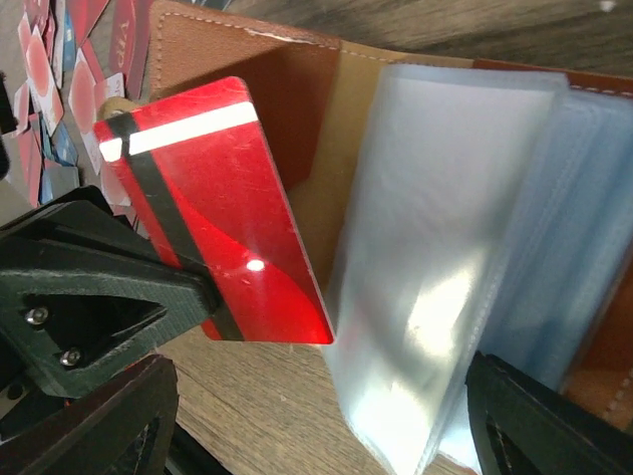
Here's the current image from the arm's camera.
Estimate depth: point (81, 401). Round it. 3 inches
Compare point (93, 460) with the red credit card at (212, 202): which one is closer to the camera? point (93, 460)
Which has the larger depth value, point (365, 431) or point (572, 205)? point (365, 431)
What distance is point (516, 238) from the camera at? Round it. 3 inches
Depth of point (385, 187) from the viewer? Round it. 4 inches
Could you estimate how far point (409, 87) is from the camera? Round it. 4 inches
For the log: distance between point (365, 431) and the red credit card at (212, 202)? Round it. 3 inches
